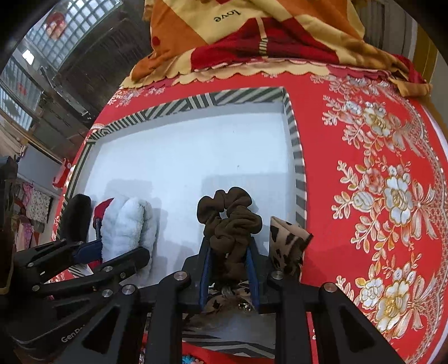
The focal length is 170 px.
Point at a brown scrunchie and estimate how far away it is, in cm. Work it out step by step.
Pixel: (229, 235)
Opposite edges: (209, 240), (261, 227)
Apparent span = √((261 - 209)² + (240 - 227)²) = 54 px
Real span ≈ 3.6 cm
Depth = focal length · real span / apparent span = 170 · 3.6 / 54 = 11.3 cm
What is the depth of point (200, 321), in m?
0.112
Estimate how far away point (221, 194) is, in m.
0.133
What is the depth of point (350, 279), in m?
0.105
